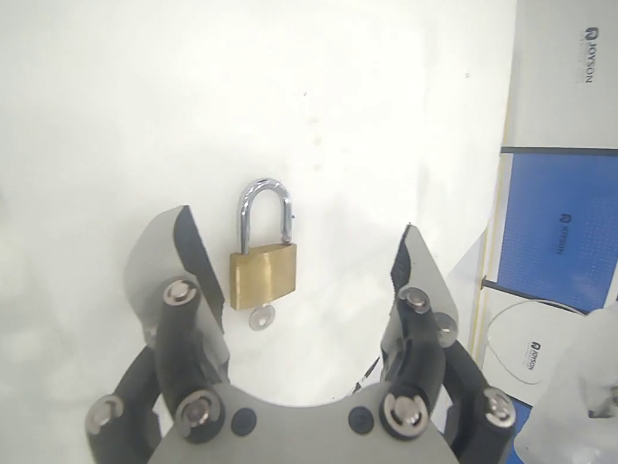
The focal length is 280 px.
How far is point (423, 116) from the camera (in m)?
0.296
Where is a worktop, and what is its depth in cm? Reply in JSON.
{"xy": [124, 65], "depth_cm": 11.0}
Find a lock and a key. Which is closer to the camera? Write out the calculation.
Lock: at (263, 275), depth ≈ 17.0 cm
Key: at (259, 320), depth ≈ 19.3 cm
Comparison: 17.0 < 19.3
Closer to the camera: lock
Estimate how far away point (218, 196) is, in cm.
15.2
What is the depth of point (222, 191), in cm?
15.3
